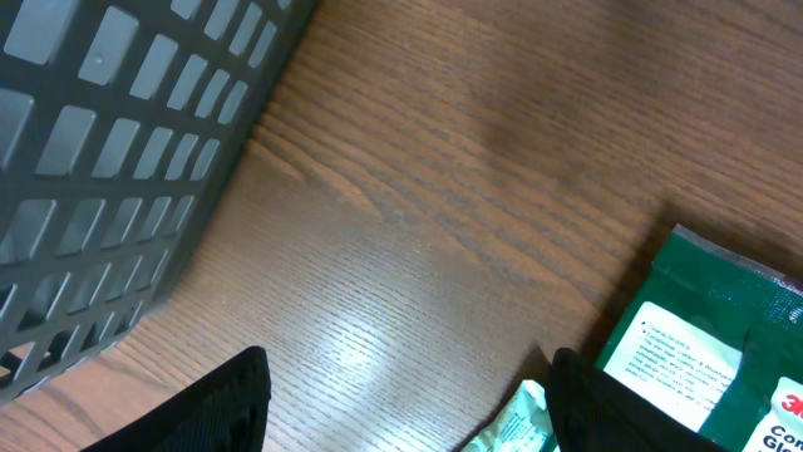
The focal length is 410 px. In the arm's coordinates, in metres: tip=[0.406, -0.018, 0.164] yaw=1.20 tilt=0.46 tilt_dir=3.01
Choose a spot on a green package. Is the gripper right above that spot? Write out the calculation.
Green package: pixel (712, 294)
Where the gripper would land: (434, 275)
Gap right in the image ~ 0.148 m
Gap up in the image ~ -0.002 m
Image right, in the arm's axes = (cos(yaw), sin(yaw)) = (cos(1.20), sin(1.20)) = (0.362, 0.932)
Image up, in the arm's axes = (-sin(yaw), cos(yaw)) = (-0.932, 0.362)
Move = gap right * image right + gap up * image up = 0.148 * (0.362, 0.932) + (-0.002) * (-0.932, 0.362) = (0.055, 0.137) m
Target = tip + move = (0.406, -0.018) + (0.055, 0.137) = (0.461, 0.119) m
Length of the move = sqrt(0.055**2 + 0.137**2) = 0.148 m
Lined up (within 0.02 m)? 0.148 >= 0.02, so no
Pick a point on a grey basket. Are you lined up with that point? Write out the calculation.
Grey basket: pixel (138, 77)
Where the gripper would land: (434, 275)
Gap right in the image ~ -0.109 m
Gap up in the image ~ 0.090 m
Image right, in the arm's axes = (cos(yaw), sin(yaw)) = (cos(1.20), sin(1.20)) = (0.362, 0.932)
Image up, in the arm's axes = (-sin(yaw), cos(yaw)) = (-0.932, 0.362)
Move = gap right * image right + gap up * image up = -0.109 * (0.362, 0.932) + 0.090 * (-0.932, 0.362) = (-0.123, -0.069) m
Target = tip + move = (0.406, -0.018) + (-0.123, -0.069) = (0.283, -0.087) m
Length of the move = sqrt((-0.123)**2 + (-0.069)**2) = 0.141 m
Lined up (within 0.02 m)? 0.141 >= 0.02, so no
